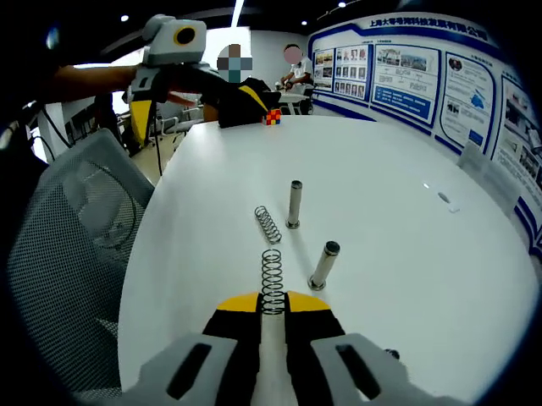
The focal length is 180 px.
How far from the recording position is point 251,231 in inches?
8.14

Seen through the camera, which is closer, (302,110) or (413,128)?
(413,128)

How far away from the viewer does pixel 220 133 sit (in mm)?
523

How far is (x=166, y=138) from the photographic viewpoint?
3.135m

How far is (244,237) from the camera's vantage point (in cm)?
20.0

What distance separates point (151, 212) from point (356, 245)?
29.0cm

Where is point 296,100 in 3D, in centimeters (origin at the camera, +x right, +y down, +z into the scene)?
(27.9, -133.7, 188.6)

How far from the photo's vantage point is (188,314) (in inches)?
5.00

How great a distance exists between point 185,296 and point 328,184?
25.8cm

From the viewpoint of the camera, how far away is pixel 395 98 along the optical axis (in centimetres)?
165.6

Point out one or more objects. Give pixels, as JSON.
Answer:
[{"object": "grey mesh chair", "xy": [77, 219]}]

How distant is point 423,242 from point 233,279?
25.6 centimetres

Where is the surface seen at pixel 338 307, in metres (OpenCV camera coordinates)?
(0.058, 0.088, 0.136)

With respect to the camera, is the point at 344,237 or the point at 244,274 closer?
the point at 244,274

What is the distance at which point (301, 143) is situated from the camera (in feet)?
1.431

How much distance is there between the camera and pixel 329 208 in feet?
0.789

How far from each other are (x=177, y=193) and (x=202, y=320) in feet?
0.695

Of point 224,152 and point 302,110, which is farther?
point 302,110
